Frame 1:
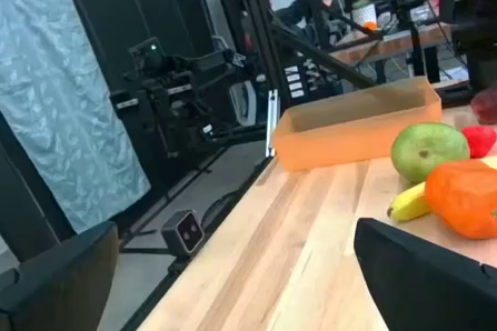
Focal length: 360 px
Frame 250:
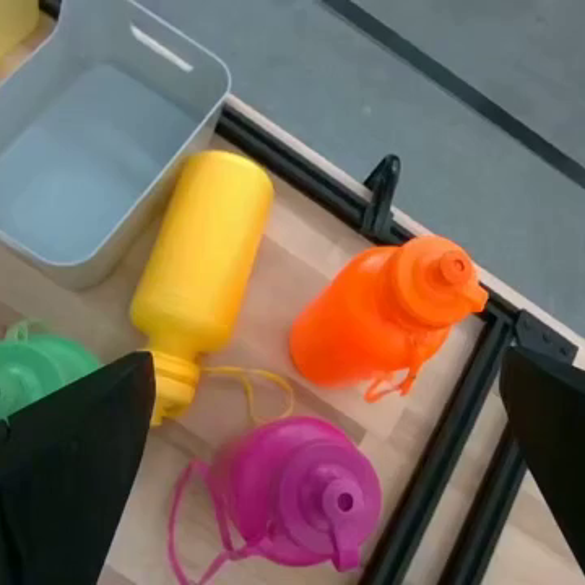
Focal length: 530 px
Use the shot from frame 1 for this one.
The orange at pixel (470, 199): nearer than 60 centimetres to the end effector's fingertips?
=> yes
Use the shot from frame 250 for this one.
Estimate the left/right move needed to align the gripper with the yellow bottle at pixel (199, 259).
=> left 7.2 centimetres
